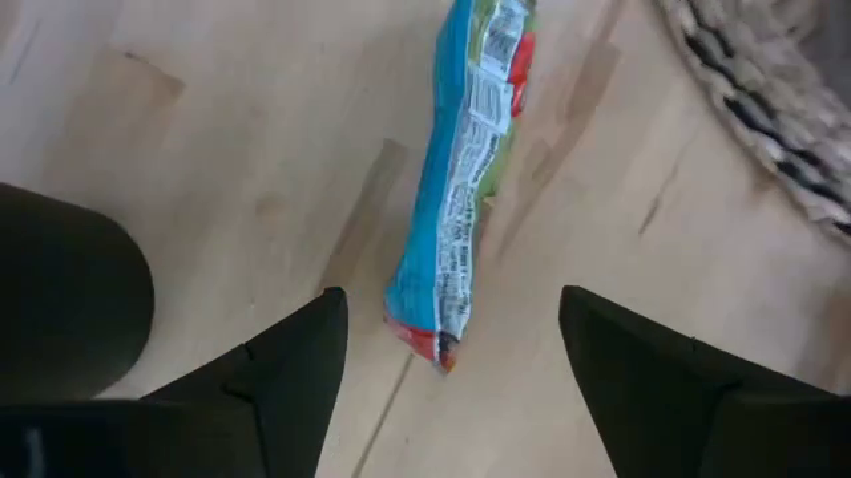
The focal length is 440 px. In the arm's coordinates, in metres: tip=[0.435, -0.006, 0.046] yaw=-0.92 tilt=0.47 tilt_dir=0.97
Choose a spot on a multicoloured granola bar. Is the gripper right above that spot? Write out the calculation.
Multicoloured granola bar: pixel (468, 173)
Where the gripper would land: (470, 301)
Gap right in the image ~ -0.001 m
Gap up in the image ~ 0.041 m
Image right, in the arm's axes = (cos(yaw), sin(yaw)) = (cos(-0.92), sin(-0.92)) = (0.606, -0.796)
Image up, in the arm's axes = (-sin(yaw), cos(yaw)) = (0.796, 0.606)
Move = gap right * image right + gap up * image up = -0.001 * (0.606, -0.796) + 0.041 * (0.796, 0.606) = (0.032, 0.026) m
Goal = tip + move = (0.435, -0.006) + (0.032, 0.026) = (0.467, 0.020) m
Length of the move = sqrt(0.032**2 + 0.026**2) = 0.041 m
Lined up (within 0.02 m)? 0.041 >= 0.02, so no
